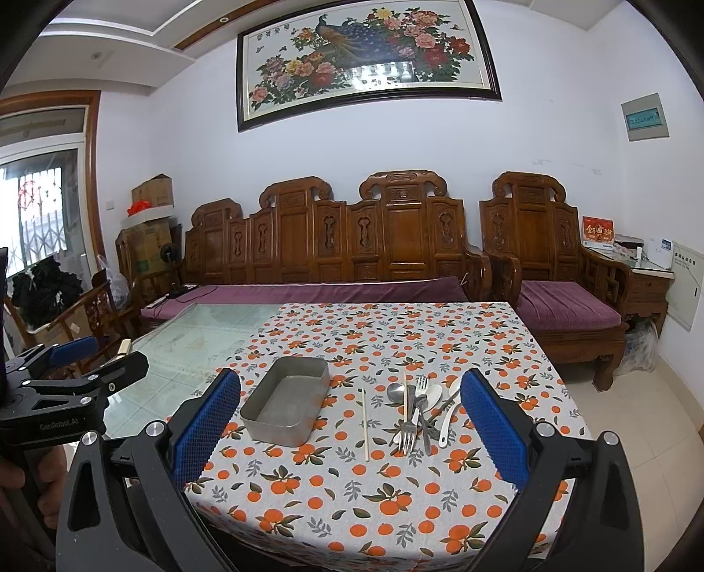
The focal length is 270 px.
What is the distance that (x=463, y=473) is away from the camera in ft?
1.038

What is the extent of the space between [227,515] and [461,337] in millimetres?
676

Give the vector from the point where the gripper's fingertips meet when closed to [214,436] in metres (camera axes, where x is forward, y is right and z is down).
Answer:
(-0.044, -0.054, 0.018)

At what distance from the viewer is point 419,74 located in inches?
48.05

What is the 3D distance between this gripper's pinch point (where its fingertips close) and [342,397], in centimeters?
43.1

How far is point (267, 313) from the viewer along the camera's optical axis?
99.0 cm

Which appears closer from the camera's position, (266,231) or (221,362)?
(221,362)

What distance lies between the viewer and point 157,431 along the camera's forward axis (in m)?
0.064

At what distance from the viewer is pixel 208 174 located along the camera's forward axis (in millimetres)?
1794

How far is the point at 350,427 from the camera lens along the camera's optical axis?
44.7 centimetres

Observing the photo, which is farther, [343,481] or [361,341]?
[361,341]

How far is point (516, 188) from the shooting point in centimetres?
130.5

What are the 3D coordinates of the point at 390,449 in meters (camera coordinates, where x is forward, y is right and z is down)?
(0.388, 0.066, 0.248)

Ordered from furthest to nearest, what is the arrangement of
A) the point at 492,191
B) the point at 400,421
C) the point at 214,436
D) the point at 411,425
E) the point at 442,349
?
the point at 492,191, the point at 442,349, the point at 400,421, the point at 411,425, the point at 214,436

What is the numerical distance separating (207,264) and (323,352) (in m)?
1.685

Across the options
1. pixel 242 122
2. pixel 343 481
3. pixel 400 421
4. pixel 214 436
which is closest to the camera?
pixel 214 436

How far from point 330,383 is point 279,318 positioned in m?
0.425

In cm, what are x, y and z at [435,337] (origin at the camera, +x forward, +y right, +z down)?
(71.1, 23.3, 11.0)

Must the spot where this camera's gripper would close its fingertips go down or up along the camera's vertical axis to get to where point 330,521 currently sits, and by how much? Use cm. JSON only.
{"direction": "down", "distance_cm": 26.5}

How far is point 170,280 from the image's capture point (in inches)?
72.47

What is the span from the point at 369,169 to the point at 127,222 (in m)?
1.996

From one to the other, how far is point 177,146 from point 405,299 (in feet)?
7.577

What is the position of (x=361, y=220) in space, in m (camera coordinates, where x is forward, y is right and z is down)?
(1.590, 0.064, -0.462)

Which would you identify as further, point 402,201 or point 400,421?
point 402,201

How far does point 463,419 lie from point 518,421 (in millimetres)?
421

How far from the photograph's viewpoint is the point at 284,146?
159.9 cm

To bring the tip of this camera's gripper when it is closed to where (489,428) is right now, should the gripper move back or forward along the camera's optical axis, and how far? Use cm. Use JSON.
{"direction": "back", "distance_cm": 4.5}
